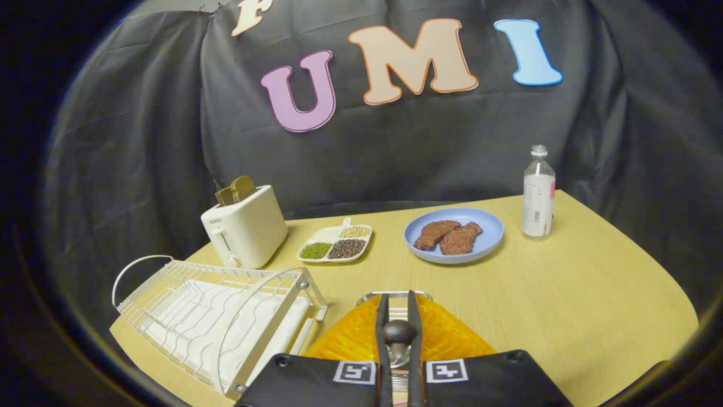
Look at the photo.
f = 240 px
- Estimate how far from the lens pixel 316,135 is. [mm]
- Around 827 millimeters.
- Say how far pixel 431,353 is from pixel 557,352. [mm]
- Around 271 millimeters.
- Distance of pixel 557,352 from the lens? [mm]
- Around 161 millimeters.
- i need the depth for pixel 285,334
[mm]
- Around 290 millimeters.
